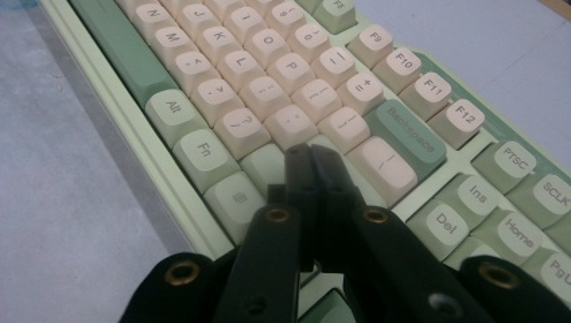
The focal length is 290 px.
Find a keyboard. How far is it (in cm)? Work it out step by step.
Pixel: (230, 80)
Opposite edges: (104, 105), (558, 165)
Apparent span = sqrt((558 - 104)^2 + (165 - 105)^2) = 458 px
Real span: about 20.5 cm
Distance from the camera = focal length * real span / apparent span = 290 * 20.5 / 458 = 13.0 cm
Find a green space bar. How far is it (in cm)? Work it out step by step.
Pixel: (139, 69)
Opposite edges: (106, 55), (139, 33)
Apparent span = sqrt((139 - 106)^2 + (55 - 33)^2) = 40 px
Real span: about 1.7 cm
Distance from the camera = focal length * real span / apparent span = 290 * 1.7 / 40 = 12.3 cm
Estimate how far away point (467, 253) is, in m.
0.107
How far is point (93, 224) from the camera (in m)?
0.118
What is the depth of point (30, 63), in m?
0.148
